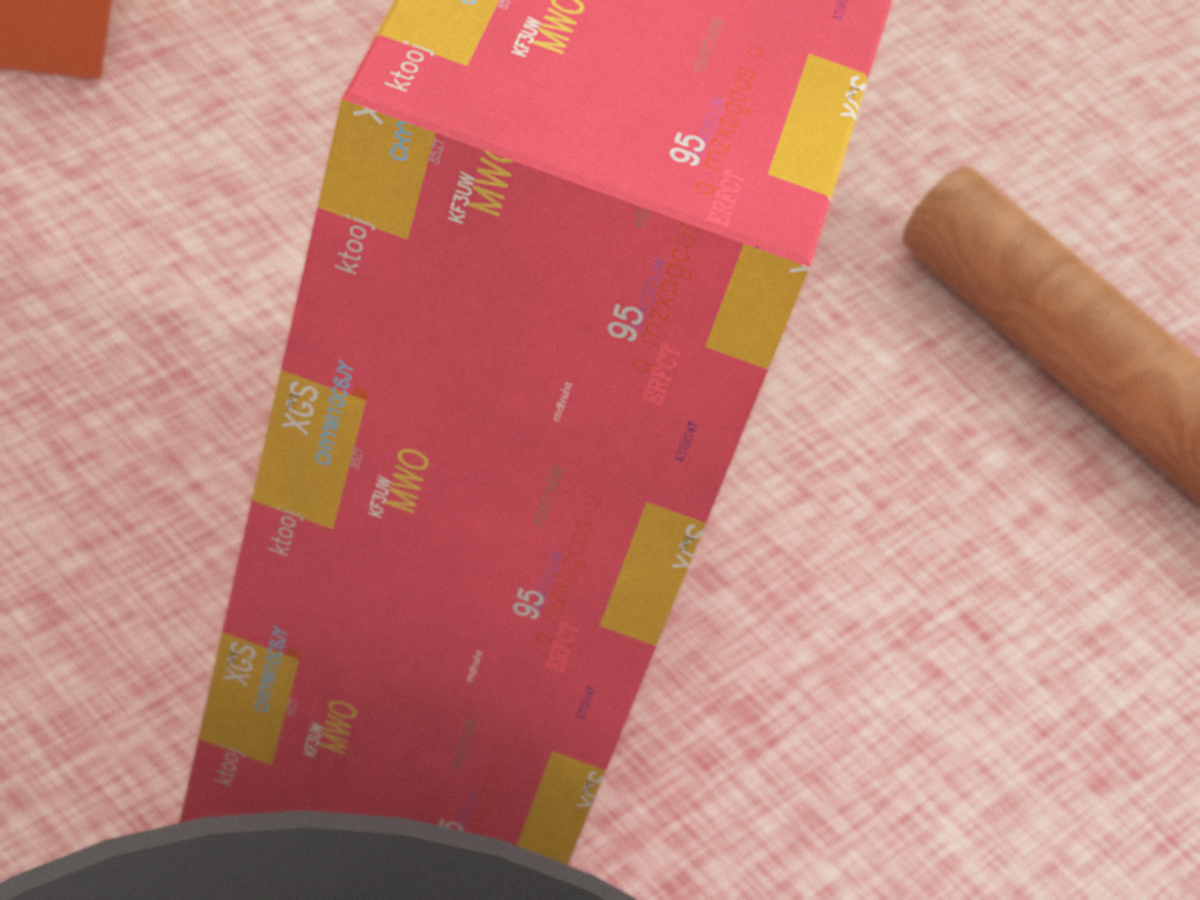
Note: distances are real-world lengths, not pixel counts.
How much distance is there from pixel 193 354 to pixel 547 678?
196mm

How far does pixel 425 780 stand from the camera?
453 mm

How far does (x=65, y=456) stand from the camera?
1.874 ft

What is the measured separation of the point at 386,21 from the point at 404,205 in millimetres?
25

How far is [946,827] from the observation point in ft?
1.839

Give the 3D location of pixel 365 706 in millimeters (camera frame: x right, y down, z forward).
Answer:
(-37, 41, 444)

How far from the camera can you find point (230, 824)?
1.331 feet

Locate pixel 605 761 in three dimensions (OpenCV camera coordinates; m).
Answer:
(0.001, 0.049, 0.438)

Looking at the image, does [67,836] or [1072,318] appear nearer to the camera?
[67,836]

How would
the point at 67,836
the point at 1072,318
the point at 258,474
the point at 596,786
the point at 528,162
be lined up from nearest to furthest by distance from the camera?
the point at 528,162, the point at 258,474, the point at 596,786, the point at 67,836, the point at 1072,318

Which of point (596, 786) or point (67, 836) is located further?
point (67, 836)

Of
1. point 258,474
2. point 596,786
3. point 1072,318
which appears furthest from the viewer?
point 1072,318

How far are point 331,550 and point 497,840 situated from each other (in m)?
0.050

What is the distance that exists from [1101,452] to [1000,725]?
0.301 feet

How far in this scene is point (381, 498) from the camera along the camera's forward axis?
1.346 ft

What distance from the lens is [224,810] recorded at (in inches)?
18.58

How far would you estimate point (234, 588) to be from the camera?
0.432 metres

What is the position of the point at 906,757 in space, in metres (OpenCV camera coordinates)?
(0.063, 0.063, 0.570)

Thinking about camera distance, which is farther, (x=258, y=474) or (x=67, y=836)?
(x=67, y=836)

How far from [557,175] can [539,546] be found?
0.069m

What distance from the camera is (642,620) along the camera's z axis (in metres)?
0.414

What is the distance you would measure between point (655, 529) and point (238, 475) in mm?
197

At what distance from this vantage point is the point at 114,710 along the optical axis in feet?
1.744
